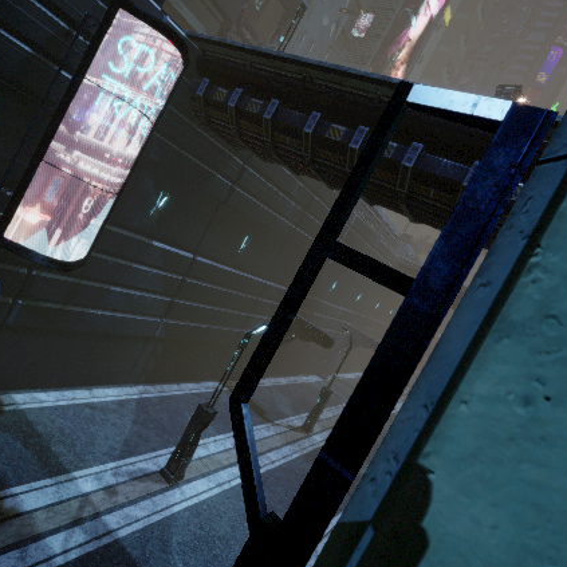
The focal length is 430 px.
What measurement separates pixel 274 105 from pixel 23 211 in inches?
275

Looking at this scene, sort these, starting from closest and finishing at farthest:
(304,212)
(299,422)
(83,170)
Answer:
1. (83,170)
2. (304,212)
3. (299,422)

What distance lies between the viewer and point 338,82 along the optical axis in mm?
10384

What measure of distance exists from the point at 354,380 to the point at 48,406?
3213 centimetres

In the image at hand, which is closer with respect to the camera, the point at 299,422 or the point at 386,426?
the point at 299,422

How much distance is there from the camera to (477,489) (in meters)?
1.42

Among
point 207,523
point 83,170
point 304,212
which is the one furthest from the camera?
point 304,212

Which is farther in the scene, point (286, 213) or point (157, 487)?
point (286, 213)

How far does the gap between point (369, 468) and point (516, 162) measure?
1.37 m

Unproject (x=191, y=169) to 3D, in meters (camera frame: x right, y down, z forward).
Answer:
(-3.20, -3.92, 14.29)

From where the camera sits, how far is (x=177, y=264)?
1603 centimetres

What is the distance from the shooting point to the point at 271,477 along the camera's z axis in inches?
659

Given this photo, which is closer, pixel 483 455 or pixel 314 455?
pixel 483 455

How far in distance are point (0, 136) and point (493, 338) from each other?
11.4 meters

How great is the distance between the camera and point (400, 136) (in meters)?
9.58

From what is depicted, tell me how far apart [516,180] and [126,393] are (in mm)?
17178

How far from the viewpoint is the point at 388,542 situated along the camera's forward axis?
1501 millimetres

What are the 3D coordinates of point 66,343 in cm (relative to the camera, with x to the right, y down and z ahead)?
(-717, 195, 1391)

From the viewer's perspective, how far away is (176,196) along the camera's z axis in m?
14.6

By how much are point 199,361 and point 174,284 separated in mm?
5716

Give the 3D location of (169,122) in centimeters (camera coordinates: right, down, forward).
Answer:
(-352, -496, 1269)

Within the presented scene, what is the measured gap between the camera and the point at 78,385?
15235 millimetres

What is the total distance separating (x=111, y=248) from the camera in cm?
1325
